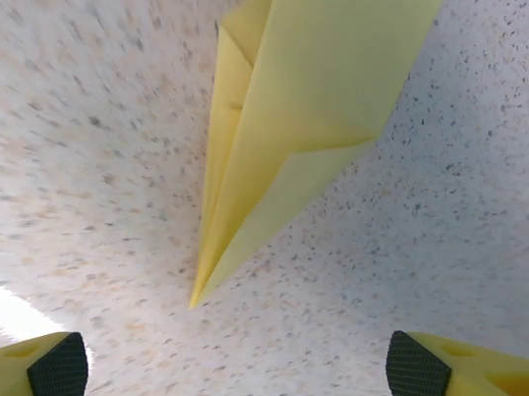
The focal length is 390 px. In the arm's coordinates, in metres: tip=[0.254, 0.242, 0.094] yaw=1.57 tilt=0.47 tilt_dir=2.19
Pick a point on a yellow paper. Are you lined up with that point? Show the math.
Yellow paper: pixel (314, 126)
Going straight down, the gripper lands at: (159, 249)
Offset right in the image ≈ 0.069 m
Offset up in the image ≈ 0.055 m
Image right, in the arm's axes = (cos(yaw), sin(yaw)) = (cos(1.57), sin(1.57)) = (0.001, 1.000)
Image up, in the arm's axes = (-sin(yaw), cos(yaw)) = (-1.000, 0.001)
Move = offset right × image right + offset up × image up = 0.069 × (0.001, 1.000) + 0.055 × (-1.000, 0.001) = (-0.055, 0.069) m
Target = tip + move = (0.254, 0.242) + (-0.055, 0.069) = (0.199, 0.311) m
Distance to move = √((-0.055)² + 0.069²) = 0.088 m
Lined up (within 0.02 m)? 0.088 ≥ 0.02, so no
